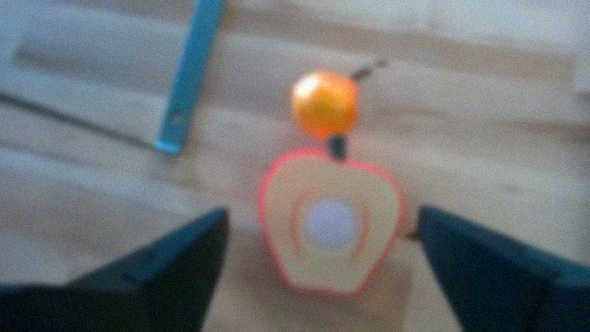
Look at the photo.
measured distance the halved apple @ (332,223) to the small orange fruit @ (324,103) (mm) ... 51
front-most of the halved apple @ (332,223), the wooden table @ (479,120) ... halved apple
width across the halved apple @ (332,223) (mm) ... 54
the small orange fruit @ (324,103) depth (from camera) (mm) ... 129
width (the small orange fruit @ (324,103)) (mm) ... 29
